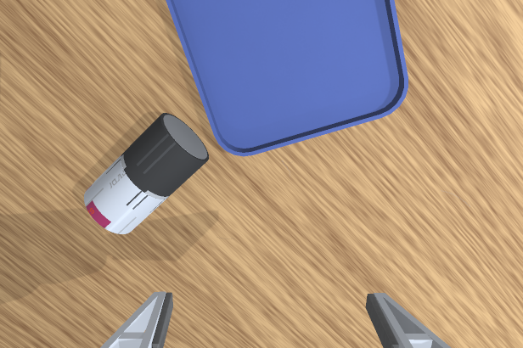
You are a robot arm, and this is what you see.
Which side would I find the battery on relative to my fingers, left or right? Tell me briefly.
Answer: Left for the battery.
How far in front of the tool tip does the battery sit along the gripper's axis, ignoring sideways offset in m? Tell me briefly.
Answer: 0.069 m more.
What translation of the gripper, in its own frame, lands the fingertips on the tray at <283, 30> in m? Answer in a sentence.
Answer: Move the gripper 0.012 m to the right, 0.084 m up and 0.095 m forward.
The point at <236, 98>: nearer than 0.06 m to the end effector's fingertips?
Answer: No.
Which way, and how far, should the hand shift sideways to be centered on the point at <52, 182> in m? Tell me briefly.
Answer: From here, 0.120 m to the left.
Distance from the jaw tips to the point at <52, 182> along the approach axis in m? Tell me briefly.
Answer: It's 0.105 m.
